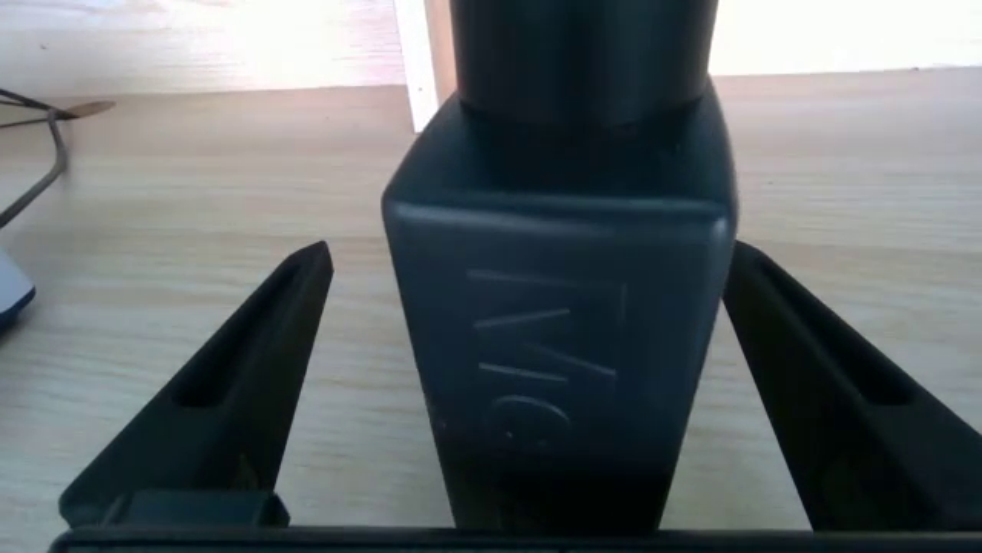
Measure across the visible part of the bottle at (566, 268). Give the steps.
True size ≈ 3.5 cm
Opposite edges: (395, 268), (726, 268)
Size in the image = 726 − 395 = 331 px
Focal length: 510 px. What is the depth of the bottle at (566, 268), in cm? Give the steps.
Distance = focal length × true size ÷ size in the image = 510 × 3.5 ÷ 331 = 5.4 cm
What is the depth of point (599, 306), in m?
0.055
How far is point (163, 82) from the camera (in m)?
0.456
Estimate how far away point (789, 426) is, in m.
0.093
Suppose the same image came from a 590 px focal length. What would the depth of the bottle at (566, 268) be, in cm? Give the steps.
Distance = focal length × true size ÷ size in the image = 590 × 3.5 ÷ 331 = 6.2 cm
